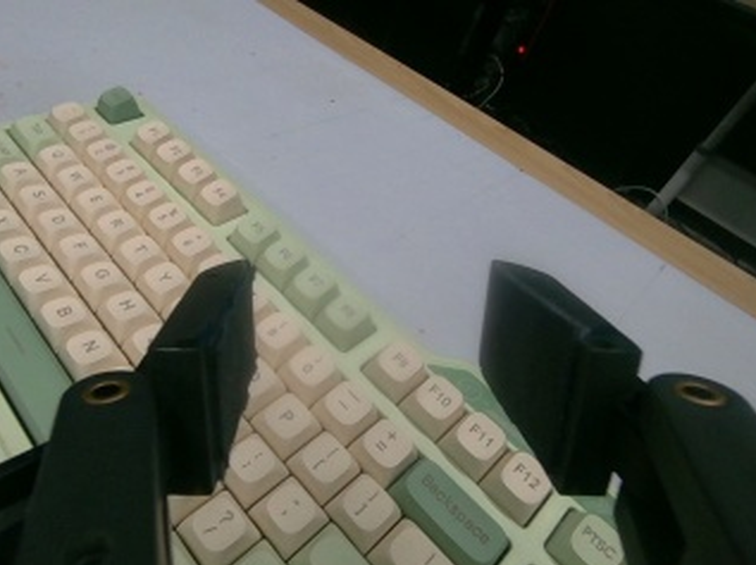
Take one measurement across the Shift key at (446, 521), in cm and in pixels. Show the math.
Actual size ≈ 1.6 cm
Endpoints: (433, 536), (470, 498)
Apparent size = √((470 − 433)² + (536 − 498)²) = 53 px
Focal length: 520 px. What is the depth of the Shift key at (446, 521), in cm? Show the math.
Depth = focal length × actual size / apparent size = 520 × 1.6 / 53 = 15.7 cm
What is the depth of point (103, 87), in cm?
35.4
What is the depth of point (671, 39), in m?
1.347
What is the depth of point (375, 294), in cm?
27.1
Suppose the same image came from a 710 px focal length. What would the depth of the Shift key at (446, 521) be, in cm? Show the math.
Depth = focal length × actual size / apparent size = 710 × 1.6 / 53 = 21.4 cm
